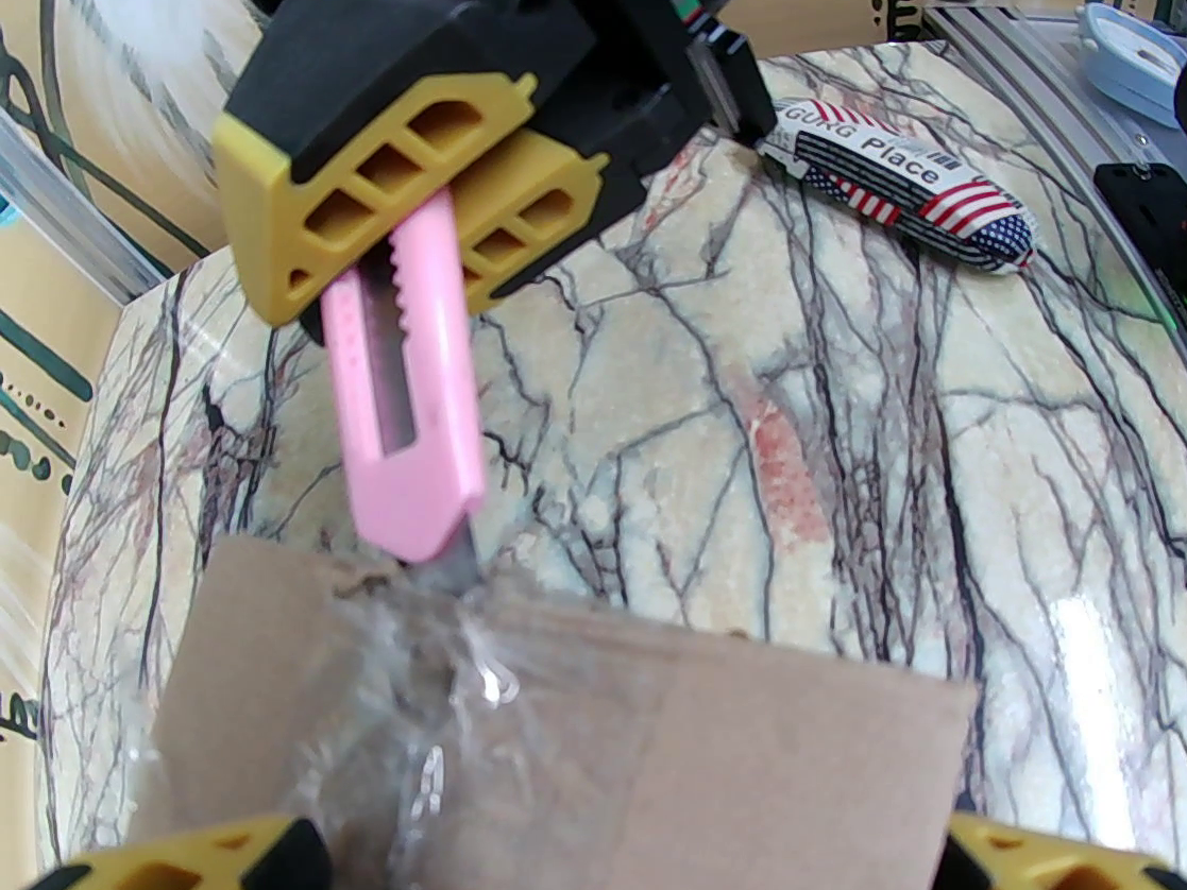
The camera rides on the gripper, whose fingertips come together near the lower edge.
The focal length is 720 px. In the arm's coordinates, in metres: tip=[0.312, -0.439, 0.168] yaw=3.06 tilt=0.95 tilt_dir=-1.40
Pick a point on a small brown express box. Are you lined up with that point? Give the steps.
Small brown express box: pixel (682, 842)
Spot straight below the gripper: (580, 841)
Gap right in the picture ≈ 0.017 m
Gap up in the picture ≈ 0.000 m
Picture right, in the arm's axes = (cos(yaw), sin(yaw)) = (cos(3.06), sin(3.06)) = (-0.997, 0.082)
Picture up, in the arm's axes = (-sin(yaw), cos(yaw)) = (-0.082, -0.997)
Move = gap right * picture right + gap up * picture up = 0.017 * (-0.997, 0.082) + 0.000 * (-0.082, -0.997) = (-0.017, 0.001) m
Target = tip + move = (0.312, -0.439) + (-0.017, 0.001) = (0.295, -0.438) m
Distance to move = sqrt((-0.017)^2 + 0.001^2) = 0.017 m
Lined up (within 0.02 m)? 0.017 < 0.02, so yes
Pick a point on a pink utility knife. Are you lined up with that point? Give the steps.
Pink utility knife: pixel (405, 415)
Spot straight below the gripper: (580, 841)
Gap right in the picture ≈ -0.023 m
Gap up in the picture ≈ 0.064 m
Picture right, in the arm's axes = (cos(yaw), sin(yaw)) = (cos(3.06), sin(3.06)) = (-0.997, 0.082)
Picture up, in the arm's axes = (-sin(yaw), cos(yaw)) = (-0.082, -0.997)
Move = gap right * picture right + gap up * picture up = -0.023 * (-0.997, 0.082) + 0.064 * (-0.082, -0.997) = (0.018, -0.066) m
Target = tip + move = (0.312, -0.439) + (0.018, -0.066) = (0.330, -0.505) m
Distance to move = sqrt(0.018^2 + (-0.066)^2) = 0.068 m
Lined up (within 0.02 m)? 0.068 >= 0.02, so no
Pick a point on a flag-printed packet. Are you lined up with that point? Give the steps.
Flag-printed packet: pixel (904, 185)
Spot straight below the gripper: (580, 841)
Gap right in the picture ≈ 0.112 m
Gap up in the picture ≈ 0.255 m
Picture right, in the arm's axes = (cos(yaw), sin(yaw)) = (cos(3.06), sin(3.06)) = (-0.997, 0.082)
Picture up, in the arm's axes = (-sin(yaw), cos(yaw)) = (-0.082, -0.997)
Move = gap right * picture right + gap up * picture up = 0.112 * (-0.997, 0.082) + 0.255 * (-0.082, -0.997) = (-0.133, -0.245) m
Target = tip + move = (0.312, -0.439) + (-0.133, -0.245) = (0.179, -0.684) m
Distance to move = sqrt((-0.133)^2 + (-0.245)^2) = 0.279 m
Lined up (within 0.02 m)? 0.279 >= 0.02, so no
